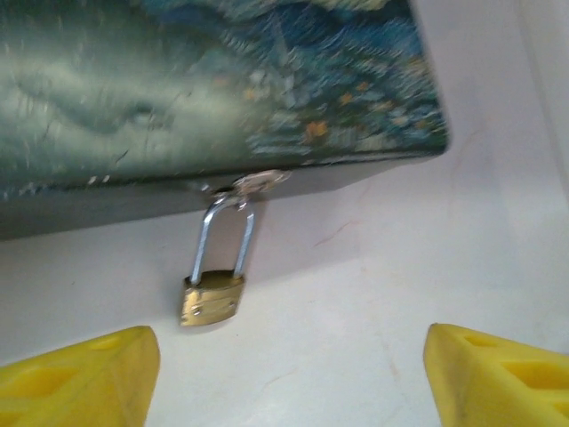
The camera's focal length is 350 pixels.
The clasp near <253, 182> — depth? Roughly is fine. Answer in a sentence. The camera sees the clasp near <253, 182> at a depth of 0.13 metres.
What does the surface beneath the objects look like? A whitish surface with faint marks
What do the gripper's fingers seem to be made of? They seem to be made of yellow plastic.
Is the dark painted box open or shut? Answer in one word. Shut
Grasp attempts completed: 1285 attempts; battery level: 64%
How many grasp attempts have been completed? 1285 attempts
